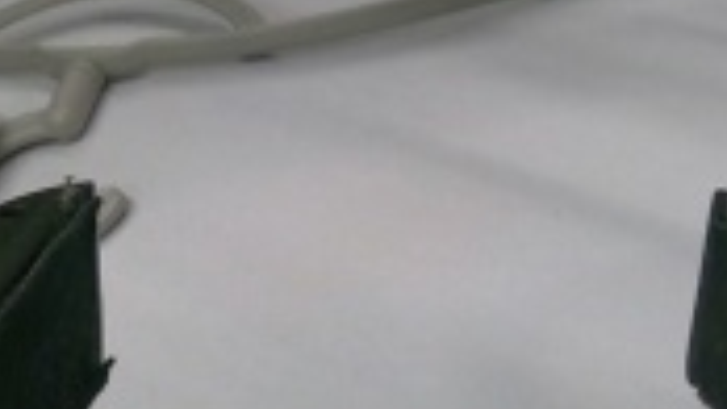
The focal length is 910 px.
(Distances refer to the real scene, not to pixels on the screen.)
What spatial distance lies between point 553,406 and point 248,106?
140 mm

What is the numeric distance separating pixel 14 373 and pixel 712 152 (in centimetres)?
22.0

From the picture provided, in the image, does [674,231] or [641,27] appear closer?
[674,231]

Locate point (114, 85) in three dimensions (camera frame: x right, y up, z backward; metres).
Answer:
(-0.086, 0.041, -0.307)

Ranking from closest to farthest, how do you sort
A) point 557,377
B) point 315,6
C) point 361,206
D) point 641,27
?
1. point 557,377
2. point 361,206
3. point 641,27
4. point 315,6

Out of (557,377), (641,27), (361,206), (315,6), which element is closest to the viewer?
(557,377)

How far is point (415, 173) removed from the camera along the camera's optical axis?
0.852 feet

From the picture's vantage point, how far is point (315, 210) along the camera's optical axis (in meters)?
0.25

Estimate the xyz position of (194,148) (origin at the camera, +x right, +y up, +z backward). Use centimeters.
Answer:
(-5.3, 1.7, -27.8)

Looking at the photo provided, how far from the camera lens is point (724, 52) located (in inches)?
11.14

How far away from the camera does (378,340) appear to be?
0.720ft

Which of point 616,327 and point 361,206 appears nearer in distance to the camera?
point 616,327

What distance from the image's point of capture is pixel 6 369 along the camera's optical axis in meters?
0.07

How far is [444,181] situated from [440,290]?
39mm

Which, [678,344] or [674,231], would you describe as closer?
[678,344]

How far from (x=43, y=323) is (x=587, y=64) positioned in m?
0.23

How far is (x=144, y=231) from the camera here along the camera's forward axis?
255 millimetres

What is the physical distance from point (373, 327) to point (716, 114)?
4.70 inches

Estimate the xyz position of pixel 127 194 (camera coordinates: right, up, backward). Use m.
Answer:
(-0.070, 0.003, -0.266)

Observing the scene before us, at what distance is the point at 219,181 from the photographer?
0.27 metres

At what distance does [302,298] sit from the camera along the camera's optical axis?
0.760 feet

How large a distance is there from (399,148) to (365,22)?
0.184ft

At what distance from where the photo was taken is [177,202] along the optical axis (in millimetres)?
262
